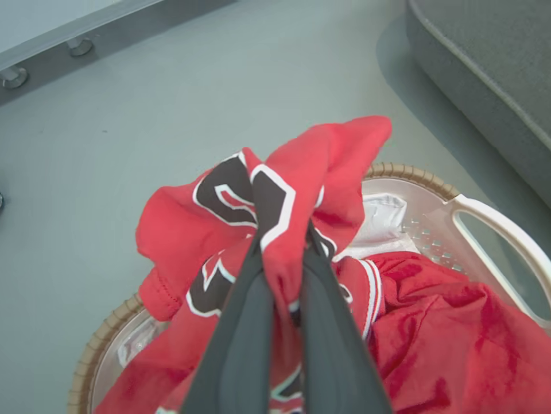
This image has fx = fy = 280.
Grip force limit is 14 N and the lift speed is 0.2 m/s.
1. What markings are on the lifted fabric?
It has black shapes outlined in white.
2. dist the basket at (x=410, y=173) to the clothing at (x=445, y=344)?
approx. 11.4 cm
3. Quick one: depth of pixel (x=35, y=248)?
approx. 33.7 cm
4. Pixel (x=204, y=165) to pixel (x=430, y=318), how far?
approx. 30.4 cm
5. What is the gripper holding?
It is holding a piece of red clothing.
6. Which one is more distant from the lens: the basket at (x=410, y=173) or the clothing at (x=445, y=344)?
the basket
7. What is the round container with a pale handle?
A laundry basket
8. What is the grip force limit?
14 N
